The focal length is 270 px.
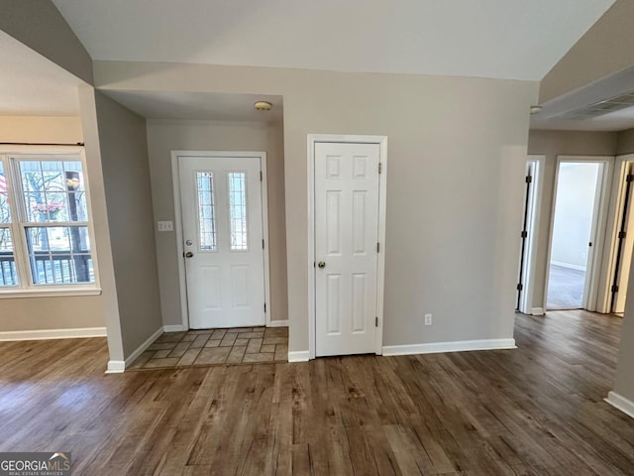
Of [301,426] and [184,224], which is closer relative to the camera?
[301,426]

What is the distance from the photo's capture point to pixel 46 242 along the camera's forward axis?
2955 mm

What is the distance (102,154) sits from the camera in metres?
2.22

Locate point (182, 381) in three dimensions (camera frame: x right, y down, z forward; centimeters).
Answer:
(-116, 124, 229)

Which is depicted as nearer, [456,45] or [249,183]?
[456,45]

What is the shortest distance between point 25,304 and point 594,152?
7238 millimetres

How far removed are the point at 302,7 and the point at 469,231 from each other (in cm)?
236

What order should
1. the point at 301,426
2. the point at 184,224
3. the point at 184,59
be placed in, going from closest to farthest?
the point at 301,426
the point at 184,59
the point at 184,224

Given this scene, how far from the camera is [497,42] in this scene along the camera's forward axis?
2.18 m

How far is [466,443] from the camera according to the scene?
1.67 metres

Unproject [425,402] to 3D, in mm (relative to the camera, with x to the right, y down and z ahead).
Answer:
(828, 1252, 2023)

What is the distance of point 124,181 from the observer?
250cm

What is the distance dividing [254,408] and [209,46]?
9.17ft

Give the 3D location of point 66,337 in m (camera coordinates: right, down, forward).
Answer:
(-2.85, 1.13, 3.02)

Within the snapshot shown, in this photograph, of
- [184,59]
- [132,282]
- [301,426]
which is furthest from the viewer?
[132,282]

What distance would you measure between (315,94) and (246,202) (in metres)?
1.44

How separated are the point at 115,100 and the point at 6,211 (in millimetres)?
1855

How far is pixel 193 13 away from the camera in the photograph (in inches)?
74.2

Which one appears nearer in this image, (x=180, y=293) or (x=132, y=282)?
(x=132, y=282)

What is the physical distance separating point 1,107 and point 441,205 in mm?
4301

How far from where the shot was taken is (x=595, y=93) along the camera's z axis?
2260 millimetres

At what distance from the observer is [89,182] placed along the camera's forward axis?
87.0 inches

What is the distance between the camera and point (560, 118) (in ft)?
9.75
